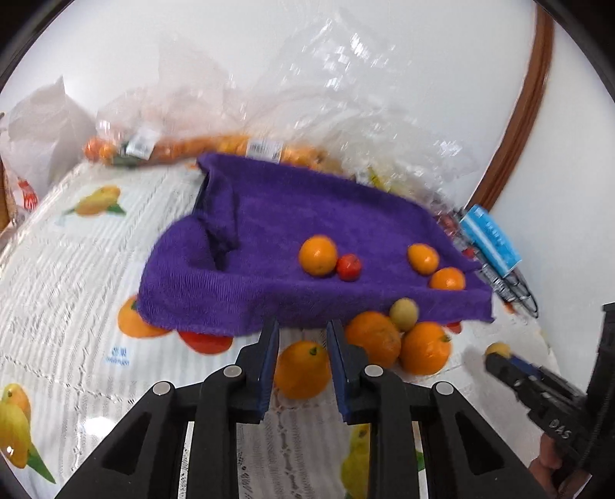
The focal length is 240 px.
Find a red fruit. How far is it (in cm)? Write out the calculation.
Location: (349, 265)
Edge pixels: (336, 267), (361, 267)
Size in the image = 361 - 336 = 25 px
Actual size ~ 2.2 cm
Distance from the camera = focal length * actual size / size in the image = 240 * 2.2 / 25 = 21.1 cm
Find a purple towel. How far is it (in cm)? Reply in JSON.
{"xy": [203, 290], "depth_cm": 12.2}
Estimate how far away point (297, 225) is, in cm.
24.8
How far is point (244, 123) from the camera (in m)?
0.226
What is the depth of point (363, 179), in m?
0.353
